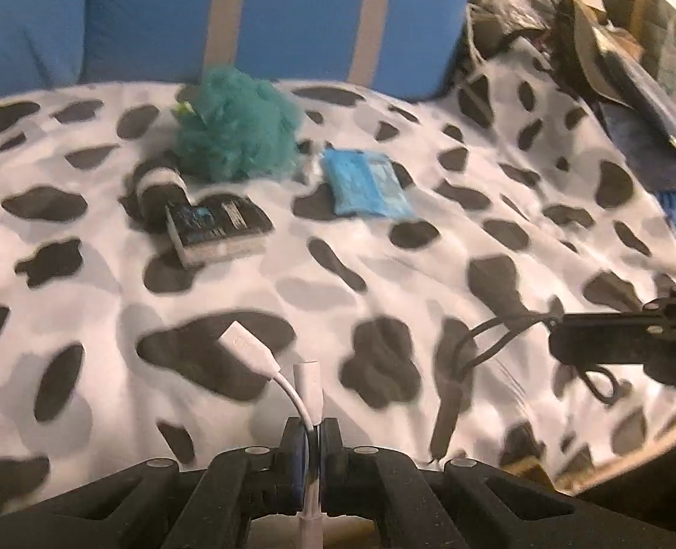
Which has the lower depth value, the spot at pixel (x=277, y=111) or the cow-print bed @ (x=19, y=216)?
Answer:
the cow-print bed @ (x=19, y=216)
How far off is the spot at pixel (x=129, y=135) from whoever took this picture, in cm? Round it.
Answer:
45 cm
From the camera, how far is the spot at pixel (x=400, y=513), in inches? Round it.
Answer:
3 in
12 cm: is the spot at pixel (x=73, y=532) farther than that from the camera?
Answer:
no
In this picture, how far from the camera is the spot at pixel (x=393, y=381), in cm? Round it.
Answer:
31 cm
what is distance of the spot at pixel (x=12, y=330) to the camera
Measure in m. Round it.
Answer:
0.24 m
